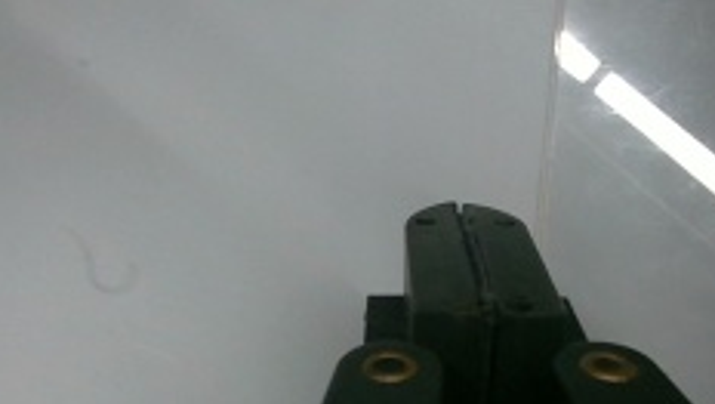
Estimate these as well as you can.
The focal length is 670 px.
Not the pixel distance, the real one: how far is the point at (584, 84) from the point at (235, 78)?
3.2 inches

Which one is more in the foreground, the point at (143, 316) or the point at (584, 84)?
the point at (143, 316)

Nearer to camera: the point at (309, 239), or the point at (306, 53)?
the point at (309, 239)

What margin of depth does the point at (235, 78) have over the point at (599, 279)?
1.0 inches

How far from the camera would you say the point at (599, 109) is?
5.9 inches

